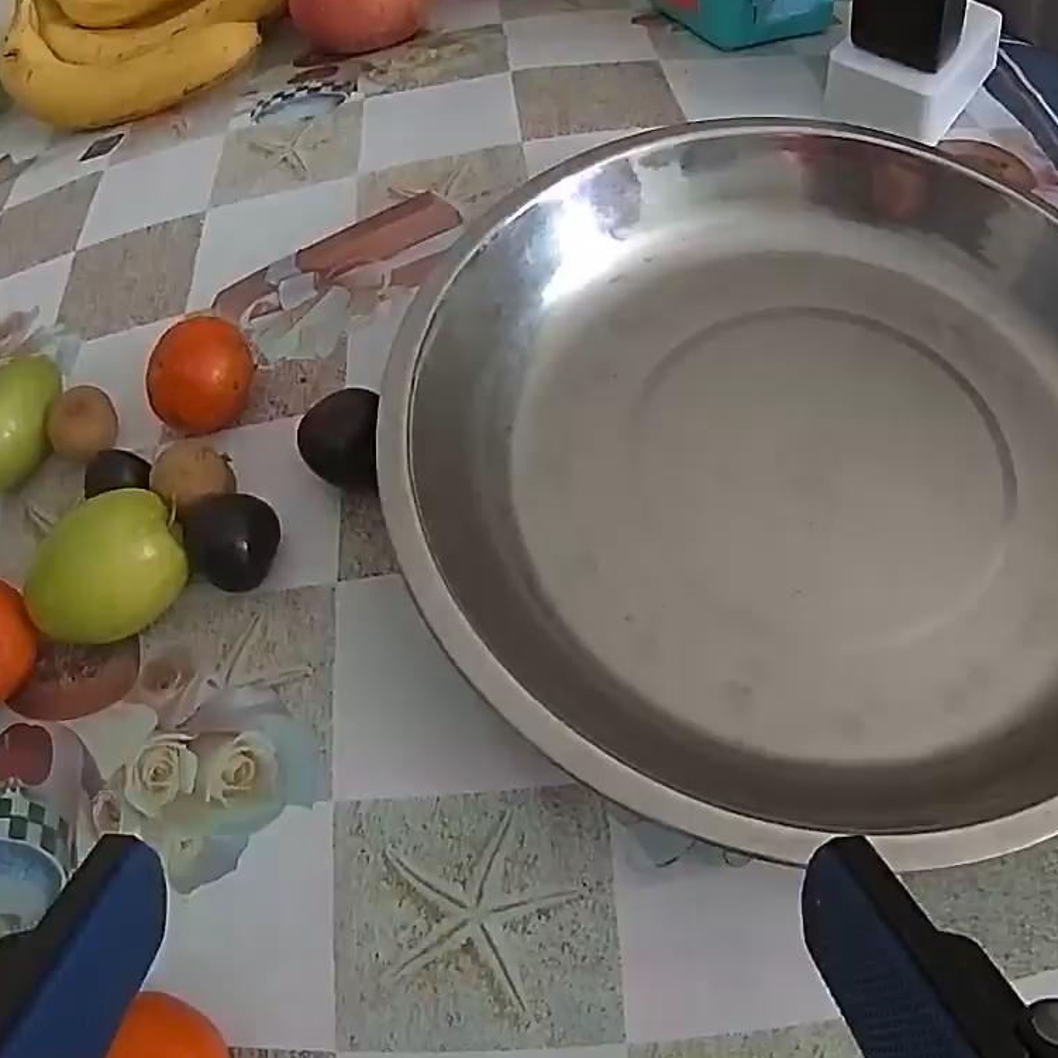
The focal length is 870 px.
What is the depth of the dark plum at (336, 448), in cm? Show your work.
Real size ≈ 2.8 cm
Edges: (336, 489), (338, 390)
Size in the image = √((338 - 336)² + (489 - 390)²) = 99 px
Distance from the camera = focal length · real size / size in the image = 870 · 2.8 / 99 = 24.6 cm
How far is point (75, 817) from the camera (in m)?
0.22
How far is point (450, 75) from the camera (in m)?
0.34
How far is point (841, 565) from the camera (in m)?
0.21
